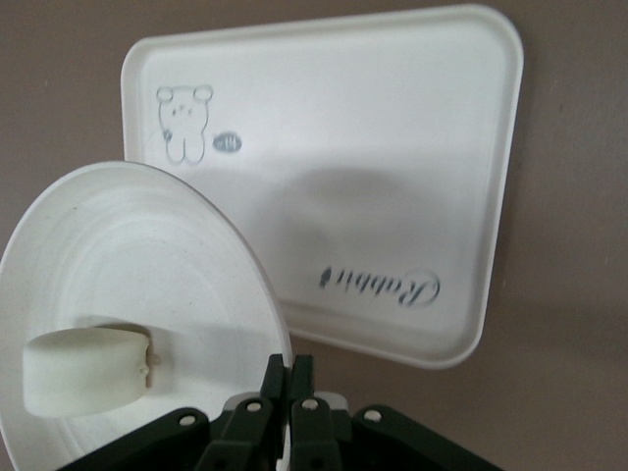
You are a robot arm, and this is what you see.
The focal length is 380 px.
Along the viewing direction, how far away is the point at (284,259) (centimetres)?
The depth is 30 cm.
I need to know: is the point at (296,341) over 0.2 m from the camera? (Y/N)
Y
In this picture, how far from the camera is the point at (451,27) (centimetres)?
About 22 cm from the camera.
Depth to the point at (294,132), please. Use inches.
Around 11 in.
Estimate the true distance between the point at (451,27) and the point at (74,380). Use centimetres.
My estimate is 28 cm.
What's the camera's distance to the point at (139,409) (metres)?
I'd say 0.22 m.
